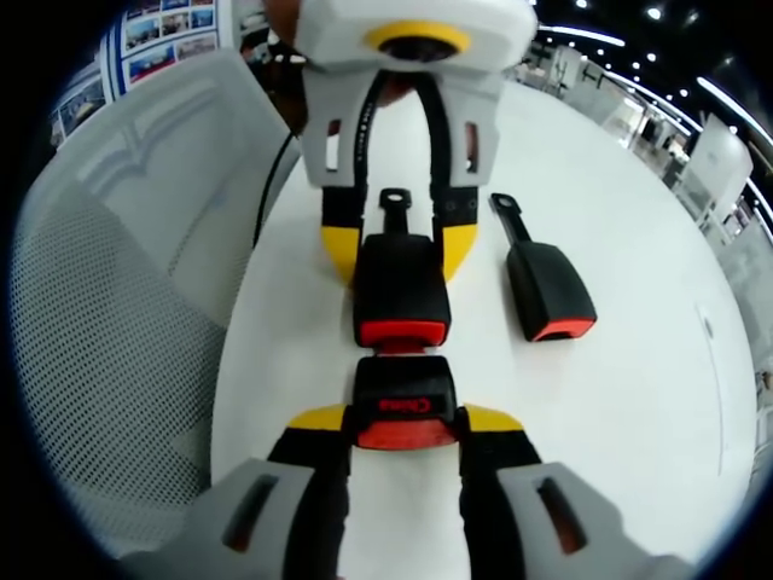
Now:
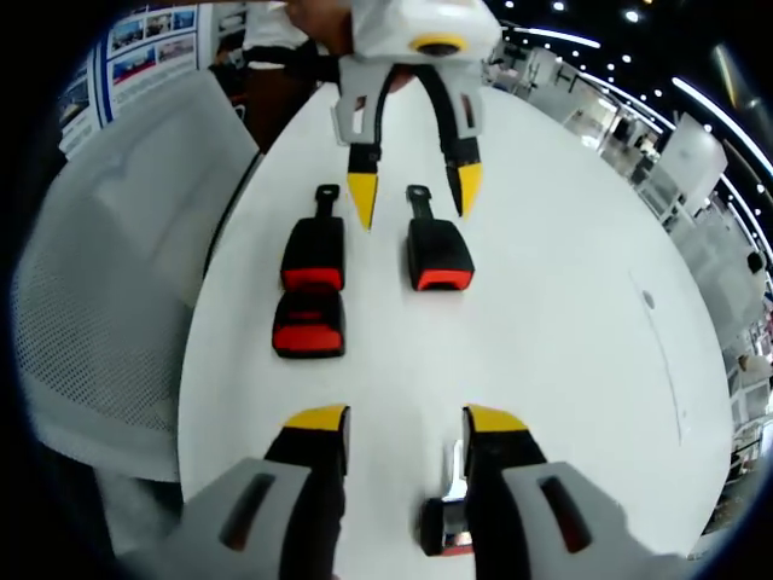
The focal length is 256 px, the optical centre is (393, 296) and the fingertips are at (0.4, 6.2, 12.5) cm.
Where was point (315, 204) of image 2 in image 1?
[382, 214]
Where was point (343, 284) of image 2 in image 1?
[443, 338]
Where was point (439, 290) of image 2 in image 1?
[552, 340]
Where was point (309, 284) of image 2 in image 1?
[396, 340]
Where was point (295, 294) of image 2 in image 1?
[379, 358]
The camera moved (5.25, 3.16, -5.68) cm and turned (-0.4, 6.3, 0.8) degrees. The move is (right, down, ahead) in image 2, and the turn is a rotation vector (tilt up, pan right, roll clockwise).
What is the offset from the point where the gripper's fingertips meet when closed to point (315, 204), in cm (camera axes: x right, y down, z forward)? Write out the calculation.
Match in image 1: (382, 214)
Lens distortion: too large to triangulate
Estimated depth ≈ 26.5 cm
Right of the camera ≈ -8.8 cm
Down from the camera ≈ -10.3 cm
Offset = (right, down, depth) − fingertips = (-8.8, -10.3, 26.5) − (0.4, 6.2, 12.5) = (-9.2, -16.5, 14.0) cm
Between the fingers? no
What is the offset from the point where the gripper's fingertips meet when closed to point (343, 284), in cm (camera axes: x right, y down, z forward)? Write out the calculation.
Match in image 1: (443, 338)
Lens distortion: small
With the camera's turn undone = (443, 338) rotated by (0.4, -6.3, -0.8) degrees = (415, 335)
Parallax in x = 415 − 343 = 72 px
Pixels from centre = 415 − 393 = 22 px
Depth = (focal length × move right − pixels from centre × move ahead) / parallax = (256 × 5.25 − 22 × (-5.68)) / 72 = (1344 − (-124.96)) / 72 = 1468.96 / 72 = 20.4 cm
Right of the camera = (x − centre x) × depth / focal length = (343 − 393) × 20.4 / 256 = -4.0 cm
Down from the camera = (y − centre y) × depth / focal length = (284 − 296) × 20.4 / 256 = -1.0 cm
Offset = (right, down, depth) − fingertips = (-4.0, -1.0, 20.4) − (0.4, 6.2, 12.5) = (-4.4, -7.2, 7.9) cm
Between the fingers? no
